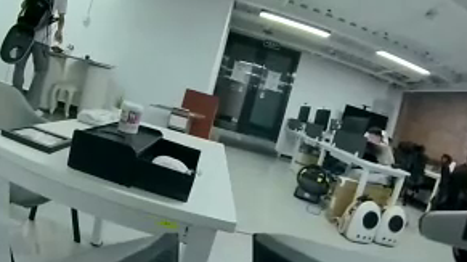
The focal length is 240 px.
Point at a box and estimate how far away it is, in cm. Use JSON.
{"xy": [132, 156], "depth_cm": 45.6}
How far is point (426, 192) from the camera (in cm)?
387.8
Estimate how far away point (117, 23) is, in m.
3.174
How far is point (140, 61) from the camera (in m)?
3.212
